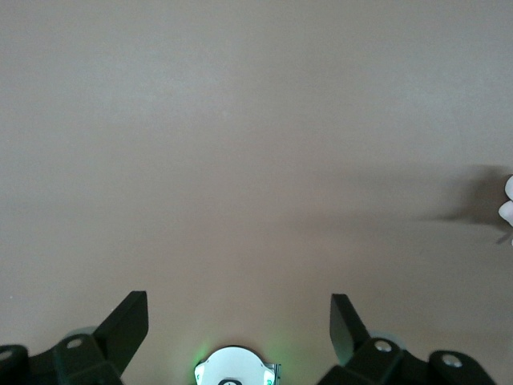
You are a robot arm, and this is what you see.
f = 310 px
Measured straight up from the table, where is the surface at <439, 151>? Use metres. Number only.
0.000

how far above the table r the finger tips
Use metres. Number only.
0.443

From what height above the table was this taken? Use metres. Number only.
0.589

